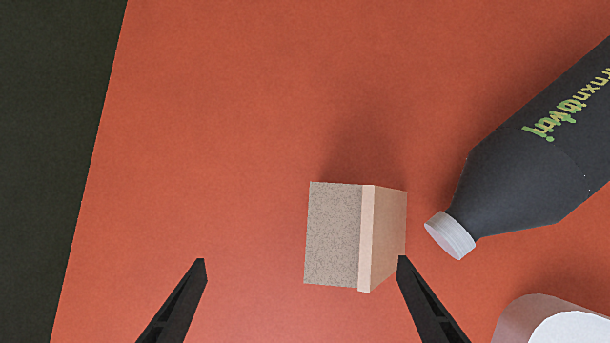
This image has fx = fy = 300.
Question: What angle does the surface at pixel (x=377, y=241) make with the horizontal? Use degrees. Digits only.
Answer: 64

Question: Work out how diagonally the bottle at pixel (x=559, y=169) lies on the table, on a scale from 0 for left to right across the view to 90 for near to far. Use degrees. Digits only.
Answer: 39

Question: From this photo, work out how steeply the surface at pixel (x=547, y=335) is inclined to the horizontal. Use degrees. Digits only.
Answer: 0

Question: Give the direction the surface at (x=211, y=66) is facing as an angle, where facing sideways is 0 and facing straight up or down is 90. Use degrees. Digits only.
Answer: 90

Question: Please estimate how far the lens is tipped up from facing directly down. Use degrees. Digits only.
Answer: 6

